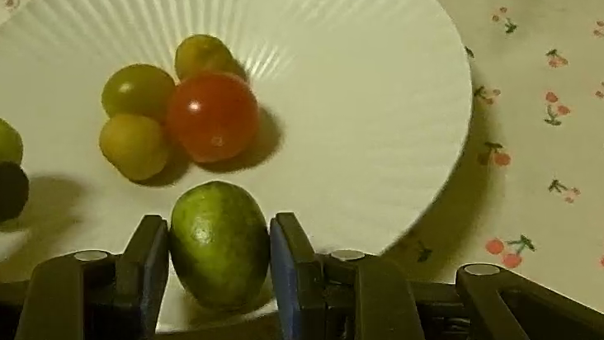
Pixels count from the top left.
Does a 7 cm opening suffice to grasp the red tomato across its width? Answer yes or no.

Yes.

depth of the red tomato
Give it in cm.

Around 23.3 cm.

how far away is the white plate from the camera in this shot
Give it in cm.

Around 25.4 cm.

